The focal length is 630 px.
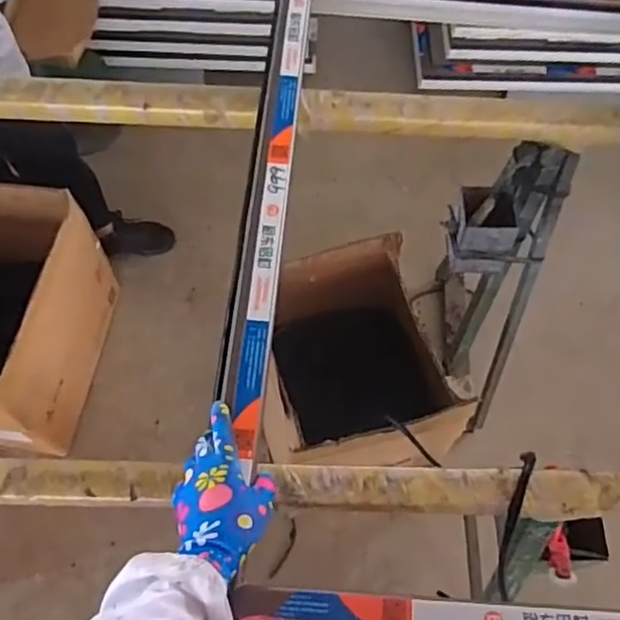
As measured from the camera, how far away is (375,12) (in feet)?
7.23

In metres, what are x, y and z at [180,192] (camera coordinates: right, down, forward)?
(-0.367, -0.322, 1.872)

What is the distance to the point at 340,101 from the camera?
3.213 feet

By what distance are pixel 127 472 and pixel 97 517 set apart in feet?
3.05

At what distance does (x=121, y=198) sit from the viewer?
186.0cm

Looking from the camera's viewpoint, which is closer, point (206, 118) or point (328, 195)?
point (206, 118)

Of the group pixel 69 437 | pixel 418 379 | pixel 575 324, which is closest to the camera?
pixel 418 379

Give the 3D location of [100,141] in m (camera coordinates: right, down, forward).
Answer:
(-0.566, -0.442, 1.794)

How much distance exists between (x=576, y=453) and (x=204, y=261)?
3.978 ft

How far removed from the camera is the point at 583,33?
2016mm

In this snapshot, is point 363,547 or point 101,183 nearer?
point 363,547

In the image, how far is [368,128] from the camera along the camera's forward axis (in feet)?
3.17

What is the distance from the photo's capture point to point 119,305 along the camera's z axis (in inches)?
71.59

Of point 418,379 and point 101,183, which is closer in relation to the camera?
point 418,379

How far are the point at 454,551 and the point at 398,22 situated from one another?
1.72 meters

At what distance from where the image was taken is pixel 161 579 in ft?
1.54

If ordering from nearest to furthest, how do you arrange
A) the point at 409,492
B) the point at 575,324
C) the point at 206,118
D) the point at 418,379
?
1. the point at 409,492
2. the point at 206,118
3. the point at 418,379
4. the point at 575,324

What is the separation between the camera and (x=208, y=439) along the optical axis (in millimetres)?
615

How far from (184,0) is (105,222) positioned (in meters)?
0.76

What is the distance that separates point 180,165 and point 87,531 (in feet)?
3.36

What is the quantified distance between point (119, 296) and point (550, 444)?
1307 mm

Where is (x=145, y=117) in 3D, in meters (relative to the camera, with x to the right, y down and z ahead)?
(-0.246, -0.282, 0.998)

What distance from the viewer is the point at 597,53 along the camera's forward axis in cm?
204.9
